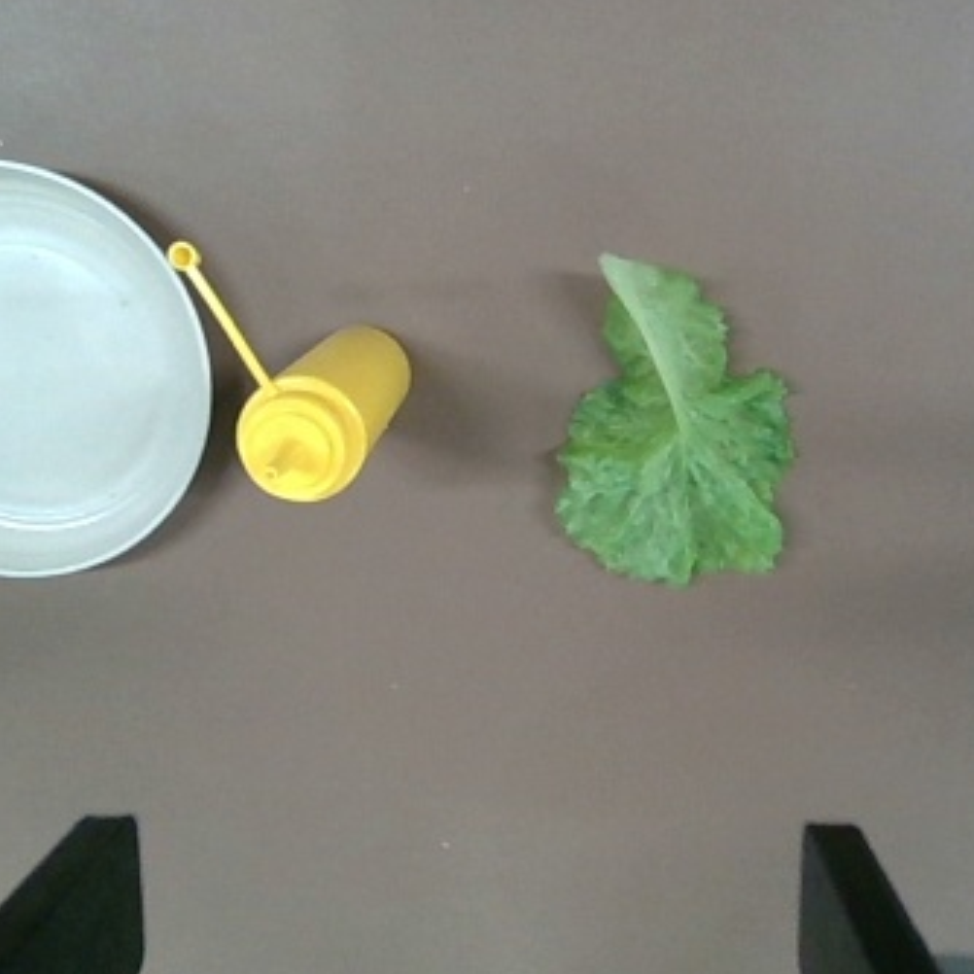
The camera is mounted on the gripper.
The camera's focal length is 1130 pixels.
I need the approach-axis distance from the fingertips to the yellow bottle located at column 310, row 421. Use a full sentence. In the pointing direction, the distance still to close between the jaws and the yellow bottle located at column 310, row 421 is 24.4 cm.
I need the approach-axis distance from the fingertips to the leaf located at column 680, row 447. Use a full sentence. In the pointing direction, the distance still to close between the jaws and the leaf located at column 680, row 447 is 37.3 cm.
Determine if the leaf located at column 680, row 447 is positioned left of the end effector. Yes or no? No.
can u tell if the yellow bottle located at column 310, row 421 is left or right of gripper
Use a full sentence. With respect to the fingers, the yellow bottle located at column 310, row 421 is located on the left.
